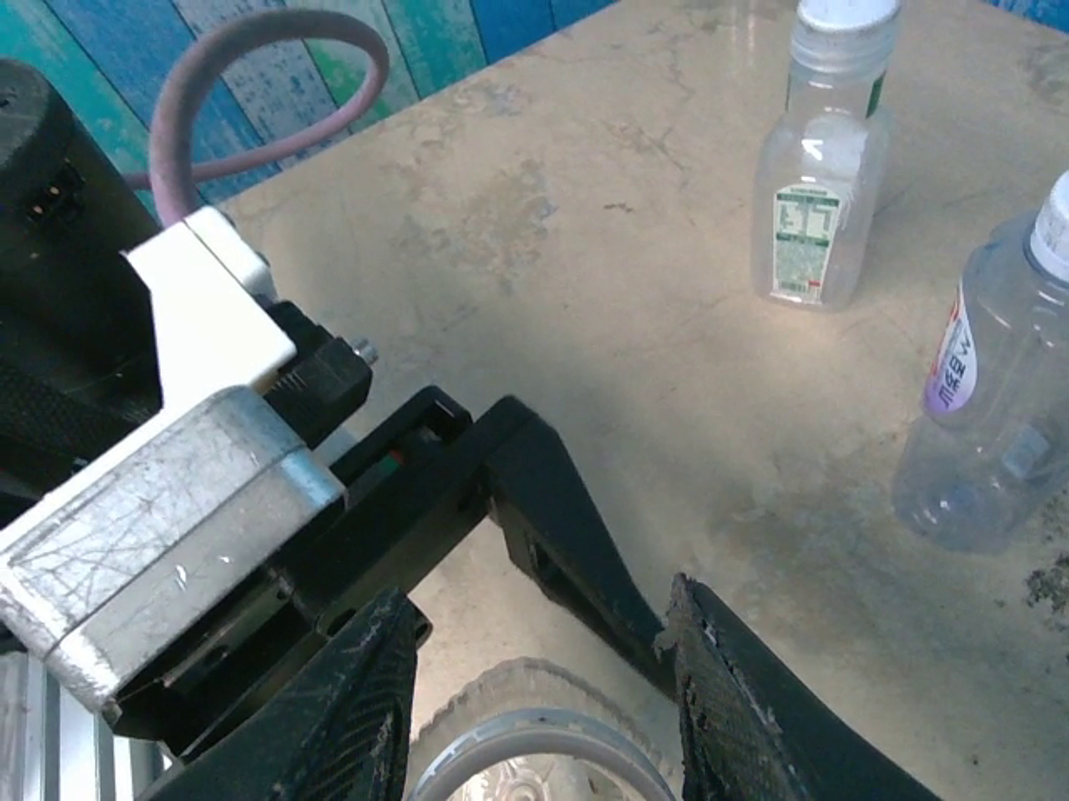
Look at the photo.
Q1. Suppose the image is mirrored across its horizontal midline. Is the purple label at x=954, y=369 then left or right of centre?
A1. right

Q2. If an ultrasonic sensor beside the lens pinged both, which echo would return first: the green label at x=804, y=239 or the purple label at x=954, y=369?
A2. the purple label

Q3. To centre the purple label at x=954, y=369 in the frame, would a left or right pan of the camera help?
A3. right

